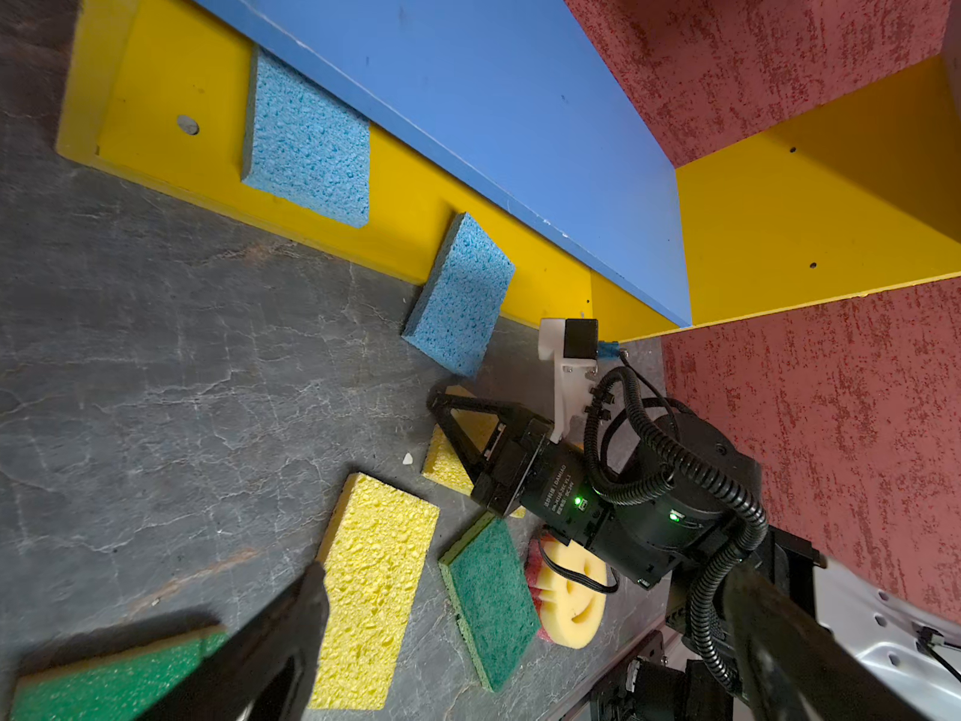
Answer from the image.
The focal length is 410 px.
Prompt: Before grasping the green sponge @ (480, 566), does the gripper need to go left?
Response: Yes

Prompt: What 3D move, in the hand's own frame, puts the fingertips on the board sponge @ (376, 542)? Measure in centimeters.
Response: 9.8 cm to the left; 13.9 cm down; 13.2 cm forward

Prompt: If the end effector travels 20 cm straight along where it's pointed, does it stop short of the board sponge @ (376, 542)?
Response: No

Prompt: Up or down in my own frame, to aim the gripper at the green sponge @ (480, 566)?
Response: Down

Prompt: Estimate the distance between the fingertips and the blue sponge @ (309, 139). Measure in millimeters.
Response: 289 mm

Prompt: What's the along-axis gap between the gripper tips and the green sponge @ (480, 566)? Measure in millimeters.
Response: 168 mm

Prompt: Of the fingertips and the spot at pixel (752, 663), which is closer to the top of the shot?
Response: The fingertips

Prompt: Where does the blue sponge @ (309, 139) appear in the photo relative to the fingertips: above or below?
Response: Above

